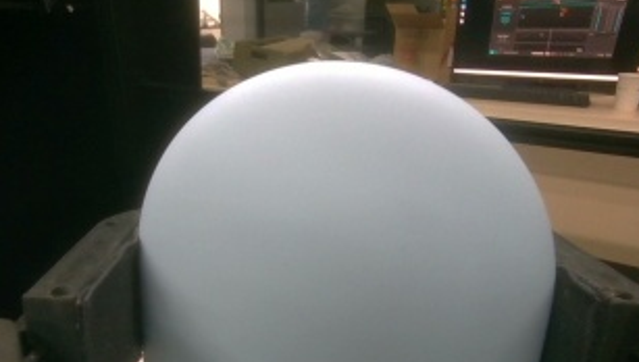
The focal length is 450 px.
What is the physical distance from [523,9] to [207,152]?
6.016 ft

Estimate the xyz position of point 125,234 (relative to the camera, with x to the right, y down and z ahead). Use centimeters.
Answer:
(-3.7, 1.0, 8.3)

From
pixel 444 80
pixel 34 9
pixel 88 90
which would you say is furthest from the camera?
pixel 444 80

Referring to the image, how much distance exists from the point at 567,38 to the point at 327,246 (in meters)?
1.83

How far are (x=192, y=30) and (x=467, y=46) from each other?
1.04 m

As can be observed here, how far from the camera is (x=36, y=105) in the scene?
1161 mm

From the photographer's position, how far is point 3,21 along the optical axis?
1.06m

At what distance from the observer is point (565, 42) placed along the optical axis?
64.54 inches

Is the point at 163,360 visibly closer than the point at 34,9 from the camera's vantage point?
Yes

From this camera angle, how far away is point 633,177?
54.55 inches

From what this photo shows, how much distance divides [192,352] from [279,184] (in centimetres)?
3.3

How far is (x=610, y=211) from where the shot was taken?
1447 mm

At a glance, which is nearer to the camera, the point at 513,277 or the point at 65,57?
the point at 513,277

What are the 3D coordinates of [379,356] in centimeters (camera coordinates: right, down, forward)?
(0.9, 2.7, 7.0)

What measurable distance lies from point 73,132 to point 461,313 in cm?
140.5

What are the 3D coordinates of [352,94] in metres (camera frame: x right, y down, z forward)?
(0.005, -0.015, 0.079)

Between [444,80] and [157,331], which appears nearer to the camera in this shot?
[157,331]

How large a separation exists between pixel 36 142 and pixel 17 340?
4.412 ft

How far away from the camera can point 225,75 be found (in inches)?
71.86

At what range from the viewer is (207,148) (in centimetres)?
7.8

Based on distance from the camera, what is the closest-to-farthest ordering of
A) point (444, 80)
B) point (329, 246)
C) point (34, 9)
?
point (329, 246), point (34, 9), point (444, 80)

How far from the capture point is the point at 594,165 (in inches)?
55.78

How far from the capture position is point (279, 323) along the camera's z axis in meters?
0.07
